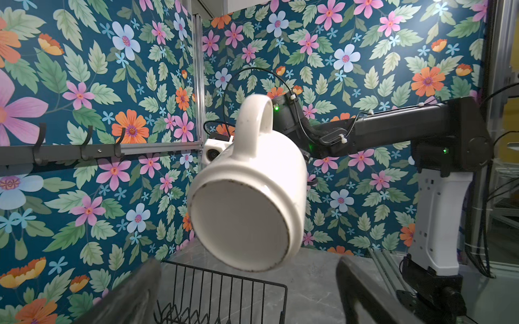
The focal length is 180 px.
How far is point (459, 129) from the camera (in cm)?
30.2
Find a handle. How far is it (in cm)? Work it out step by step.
Pixel: (255, 117)
Endpoints: (250, 157), (258, 94)
Size in the image = √((258 − 250)² + (157 − 94)²) = 64 px
Real size ≈ 4.0 cm
Depth = focal length × real size / size in the image = 180 × 4.0 / 64 = 11.2 cm
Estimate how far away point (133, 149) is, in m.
0.53
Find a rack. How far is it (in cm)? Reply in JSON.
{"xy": [209, 287], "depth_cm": 55.7}
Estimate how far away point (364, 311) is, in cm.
7.3
